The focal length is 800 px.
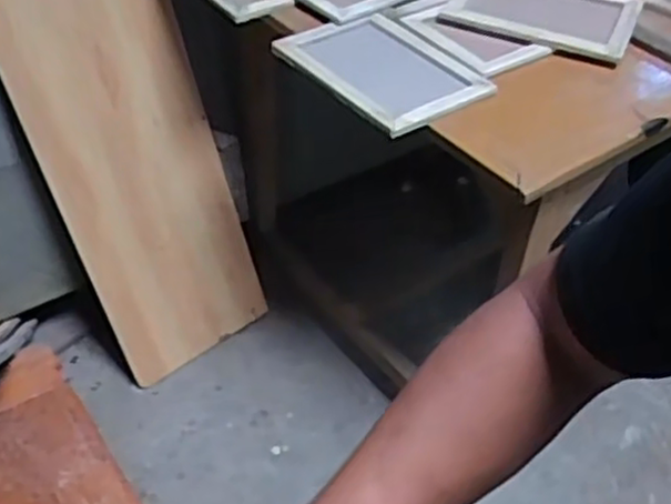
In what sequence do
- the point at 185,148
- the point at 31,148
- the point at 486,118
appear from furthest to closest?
the point at 185,148 > the point at 31,148 > the point at 486,118

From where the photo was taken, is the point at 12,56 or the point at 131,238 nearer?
the point at 12,56

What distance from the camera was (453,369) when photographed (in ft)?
1.574

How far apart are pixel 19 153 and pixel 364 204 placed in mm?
944

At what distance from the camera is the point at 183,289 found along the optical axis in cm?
175.8

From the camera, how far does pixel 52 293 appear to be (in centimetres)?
173.2

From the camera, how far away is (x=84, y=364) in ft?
5.898

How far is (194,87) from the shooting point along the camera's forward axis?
168.0cm

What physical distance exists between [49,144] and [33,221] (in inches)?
6.91

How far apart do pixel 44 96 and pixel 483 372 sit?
126.9 centimetres

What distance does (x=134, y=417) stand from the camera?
170.5cm

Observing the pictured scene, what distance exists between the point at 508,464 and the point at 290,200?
5.331ft

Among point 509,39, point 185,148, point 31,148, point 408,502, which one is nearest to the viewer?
point 408,502

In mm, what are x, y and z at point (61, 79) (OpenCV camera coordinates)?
(-514, -322, 1519)

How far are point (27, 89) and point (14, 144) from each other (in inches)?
4.15

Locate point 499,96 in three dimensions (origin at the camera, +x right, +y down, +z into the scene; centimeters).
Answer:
(24.8, -23.5, 122.5)

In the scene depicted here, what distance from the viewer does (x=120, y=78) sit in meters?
1.575

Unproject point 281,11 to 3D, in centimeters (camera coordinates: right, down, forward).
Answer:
(-9.3, -40.8, 138.7)

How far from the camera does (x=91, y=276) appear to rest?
5.455 ft

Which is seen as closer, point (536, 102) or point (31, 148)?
point (536, 102)

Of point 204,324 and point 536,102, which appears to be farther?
point 204,324

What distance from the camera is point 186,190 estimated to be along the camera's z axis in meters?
1.707

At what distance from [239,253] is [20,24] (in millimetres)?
638
